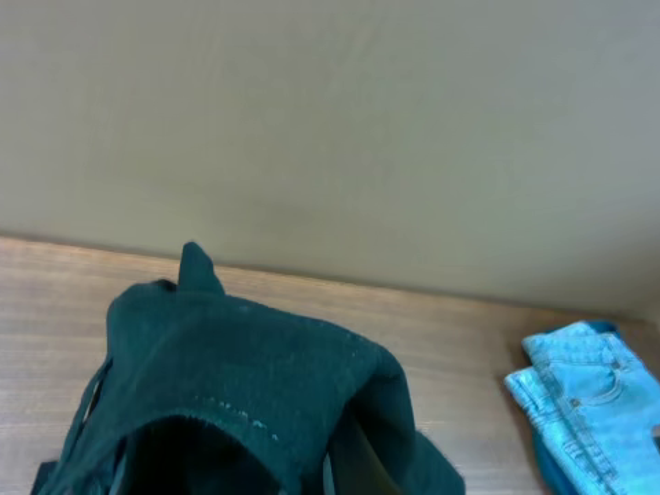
Depth-wise, of the point at (607, 337) and the point at (156, 191), the nearer is the point at (156, 191).
Measured from the camera, the closer of the point at (513, 150) and the point at (303, 281) is the point at (513, 150).
The point at (582, 314) lies at a distance from the point at (88, 74) of about 75 cm.
The picture puts the point at (582, 314) at a depth of 73 cm.
The picture puts the point at (638, 134) at a depth of 40 cm.
